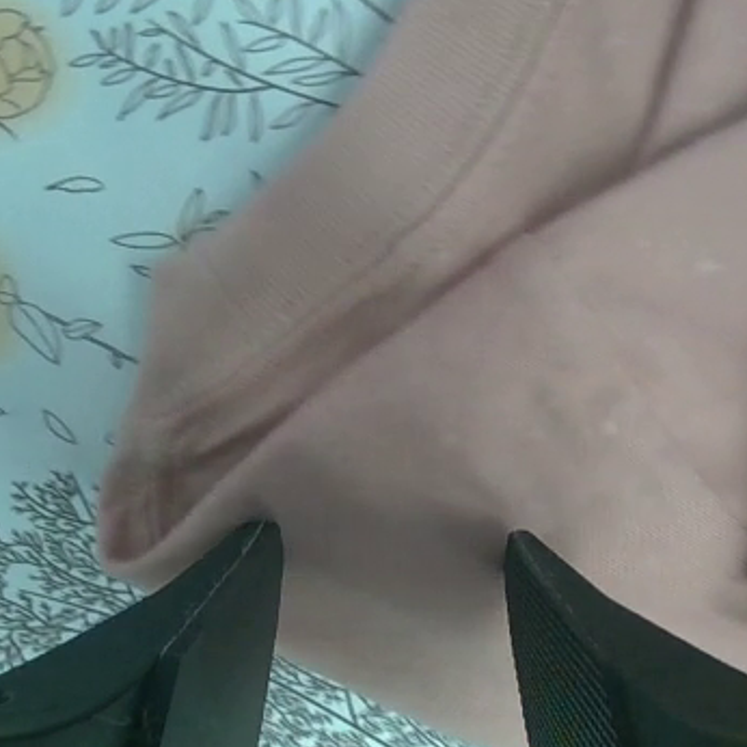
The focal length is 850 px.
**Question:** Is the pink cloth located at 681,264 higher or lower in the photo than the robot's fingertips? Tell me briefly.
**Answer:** In the photo, the pink cloth located at 681,264 appears higher than the robot's fingertips.

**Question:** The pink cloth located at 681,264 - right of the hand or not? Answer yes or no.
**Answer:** Yes

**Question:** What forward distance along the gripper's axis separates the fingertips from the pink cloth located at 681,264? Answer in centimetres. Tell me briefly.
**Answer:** Something like 3.4 cm.

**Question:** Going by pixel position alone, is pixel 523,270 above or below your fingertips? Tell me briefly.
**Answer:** In the 2D image, pixel 523,270 is above the fingertips.

